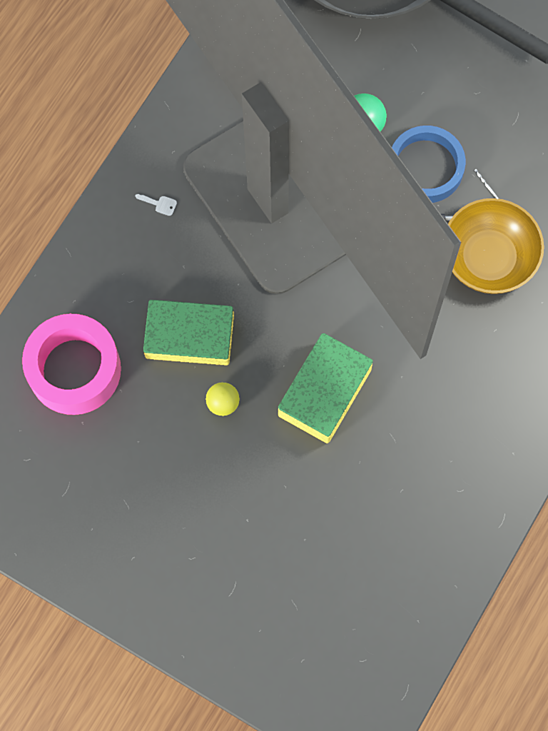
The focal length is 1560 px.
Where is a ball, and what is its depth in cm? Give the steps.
Pixel: (222, 399)
Edge pixels: (222, 382), (222, 415)
Size in the image = 415 - 382 = 33 px
Real size ≈ 3.8 cm
Depth = focal length × real size / size in the image = 1560 × 3.8 / 33 = 179.6 cm
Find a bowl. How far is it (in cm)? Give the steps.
Pixel: (496, 245)
Edge pixels: (492, 198), (501, 293)
Size in the image = √((501 - 492)² + (293 - 198)²) = 95 px
Real size ≈ 11.9 cm
Depth = focal length × real size / size in the image = 1560 × 11.9 / 95 = 195.4 cm
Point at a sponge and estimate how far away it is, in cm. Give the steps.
Pixel: (188, 332)
Edge pixels: (145, 328), (231, 335)
Size in the image = √((231 - 145)² + (335 - 328)²) = 86 px
Real size ≈ 10.3 cm
Depth = focal length × real size / size in the image = 1560 × 10.3 / 86 = 186.8 cm
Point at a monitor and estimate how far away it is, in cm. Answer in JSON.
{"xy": [323, 163], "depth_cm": 165.3}
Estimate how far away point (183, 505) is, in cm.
184.6
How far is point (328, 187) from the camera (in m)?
1.692
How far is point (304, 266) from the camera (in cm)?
191.7
